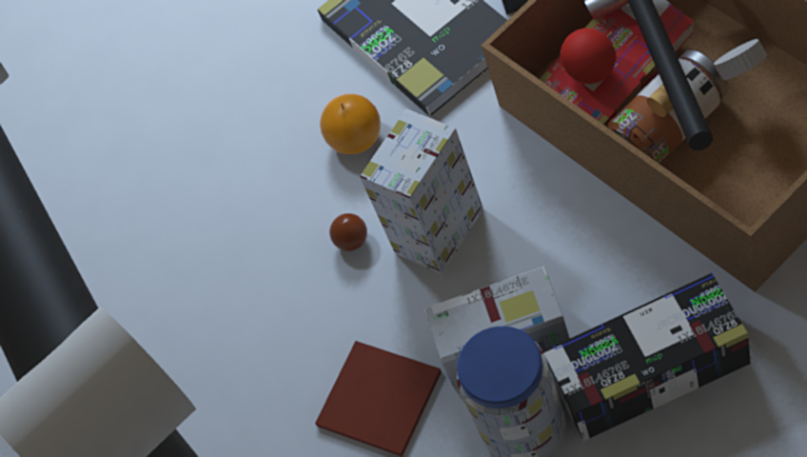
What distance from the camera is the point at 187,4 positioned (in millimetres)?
2054

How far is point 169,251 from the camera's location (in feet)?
6.132

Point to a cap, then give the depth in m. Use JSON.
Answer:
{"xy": [740, 59], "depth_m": 1.711}

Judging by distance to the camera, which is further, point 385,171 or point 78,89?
point 78,89

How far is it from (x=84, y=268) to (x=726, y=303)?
75.0cm

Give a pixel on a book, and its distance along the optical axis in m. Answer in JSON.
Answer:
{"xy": [418, 42], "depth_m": 1.914}

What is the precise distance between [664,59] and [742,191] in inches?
6.96

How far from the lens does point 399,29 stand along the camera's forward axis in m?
1.930

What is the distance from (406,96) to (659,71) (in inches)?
13.70

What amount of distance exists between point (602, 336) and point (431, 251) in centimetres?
22.2

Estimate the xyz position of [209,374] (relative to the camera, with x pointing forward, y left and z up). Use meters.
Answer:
(1.775, 0.213, -0.161)

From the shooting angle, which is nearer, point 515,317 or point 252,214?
point 515,317

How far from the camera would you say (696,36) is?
185.4 centimetres

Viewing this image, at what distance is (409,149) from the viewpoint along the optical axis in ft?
5.462

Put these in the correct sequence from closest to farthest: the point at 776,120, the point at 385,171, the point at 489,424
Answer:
the point at 489,424 < the point at 385,171 < the point at 776,120

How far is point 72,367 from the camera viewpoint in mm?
1097

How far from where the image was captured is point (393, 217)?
1.707 m

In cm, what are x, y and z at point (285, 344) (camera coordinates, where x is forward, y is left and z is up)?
(177.4, 13.0, -12.7)

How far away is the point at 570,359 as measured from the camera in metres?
1.610
